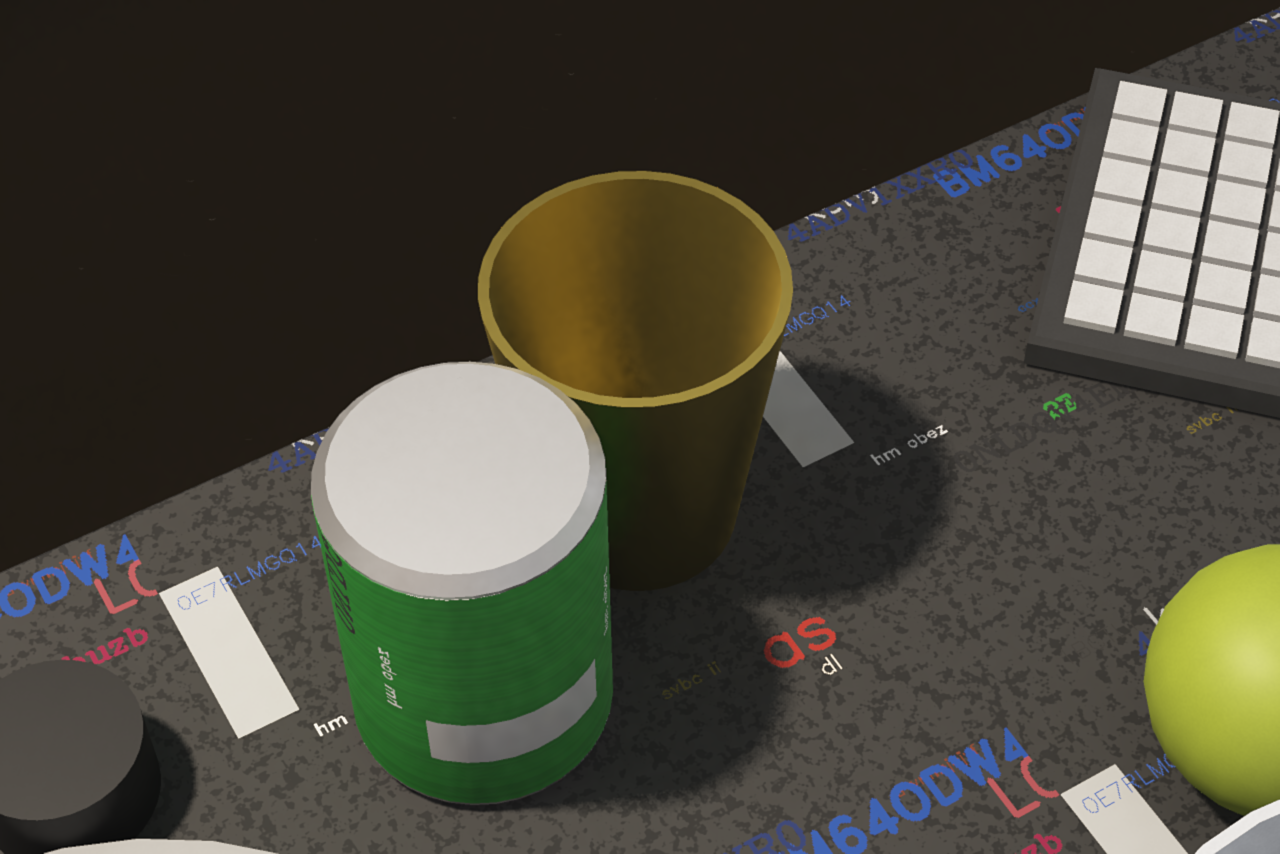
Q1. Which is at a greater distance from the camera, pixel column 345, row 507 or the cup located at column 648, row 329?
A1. That's the cup located at column 648, row 329.

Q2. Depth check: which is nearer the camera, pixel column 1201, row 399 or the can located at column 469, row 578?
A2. It looks like the can located at column 469, row 578 is nearer.

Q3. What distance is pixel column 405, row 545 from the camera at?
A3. Estimated at 0.567m.

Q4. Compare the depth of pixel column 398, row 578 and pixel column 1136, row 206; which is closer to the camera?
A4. Pixel column 398, row 578.

